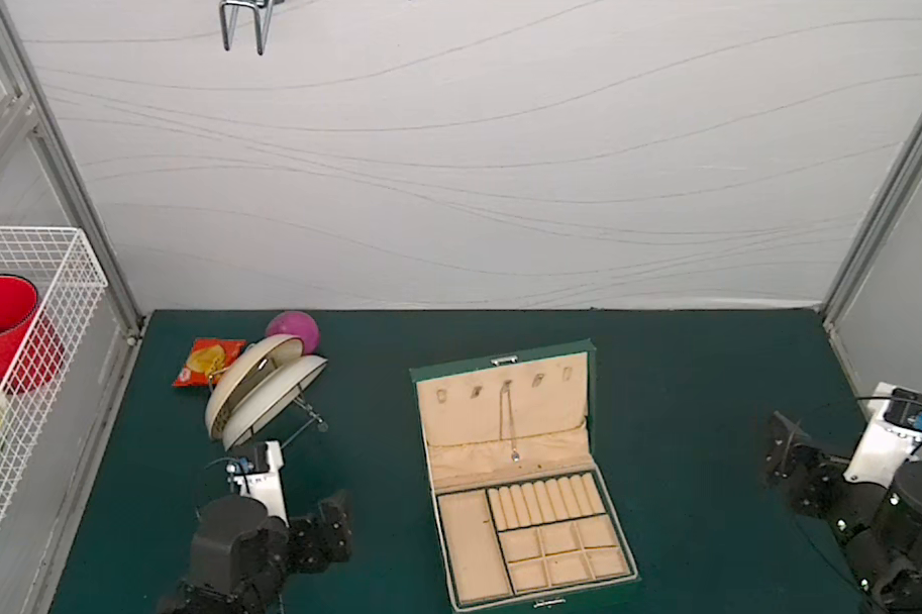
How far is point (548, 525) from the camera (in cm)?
92.6
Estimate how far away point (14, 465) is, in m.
0.652
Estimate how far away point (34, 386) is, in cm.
68.4
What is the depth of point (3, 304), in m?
0.692
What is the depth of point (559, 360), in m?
0.907
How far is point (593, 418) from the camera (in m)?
0.957
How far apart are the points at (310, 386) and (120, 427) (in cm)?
29.8
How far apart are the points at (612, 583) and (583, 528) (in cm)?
8.9
